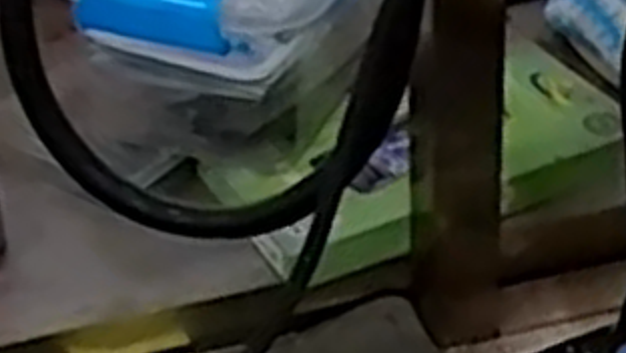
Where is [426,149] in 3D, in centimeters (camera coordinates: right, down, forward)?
(4.8, -1.2, 59.5)

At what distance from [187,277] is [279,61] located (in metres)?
0.103

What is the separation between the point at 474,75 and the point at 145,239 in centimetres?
17.1

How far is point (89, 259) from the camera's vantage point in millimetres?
635

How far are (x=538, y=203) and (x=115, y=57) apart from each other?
19.9cm

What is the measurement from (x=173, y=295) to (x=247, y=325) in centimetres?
3.6

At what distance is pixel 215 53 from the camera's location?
1.948 ft

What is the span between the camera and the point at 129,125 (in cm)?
65.7

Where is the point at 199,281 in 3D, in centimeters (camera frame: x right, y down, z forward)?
(-4.9, 4.6, 61.2)

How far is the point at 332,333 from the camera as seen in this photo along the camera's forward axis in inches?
24.40

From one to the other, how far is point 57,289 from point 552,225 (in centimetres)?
22.0

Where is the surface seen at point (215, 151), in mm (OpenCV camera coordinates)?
(-45, -12, 647)

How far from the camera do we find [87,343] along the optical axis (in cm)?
59.6

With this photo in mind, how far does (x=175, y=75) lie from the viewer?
0.614 m

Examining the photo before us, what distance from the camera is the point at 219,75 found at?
60.5 centimetres

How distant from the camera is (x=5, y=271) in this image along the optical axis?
62.0 centimetres

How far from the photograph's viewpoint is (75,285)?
0.618 meters

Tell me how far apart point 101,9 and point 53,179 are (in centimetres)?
12.1
